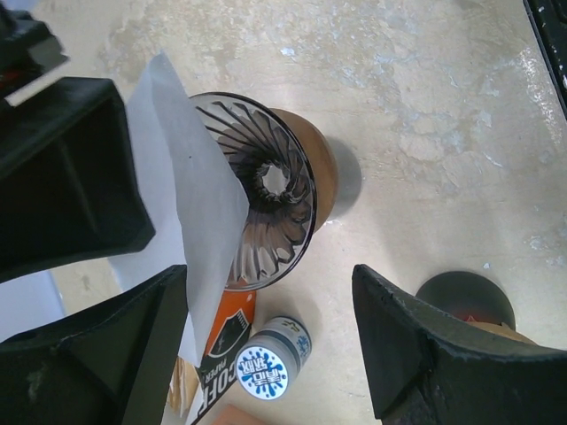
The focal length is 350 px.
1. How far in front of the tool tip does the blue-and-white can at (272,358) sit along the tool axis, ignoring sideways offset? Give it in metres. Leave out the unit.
0.046
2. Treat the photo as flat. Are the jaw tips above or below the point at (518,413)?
above
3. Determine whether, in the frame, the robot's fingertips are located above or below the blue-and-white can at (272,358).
above
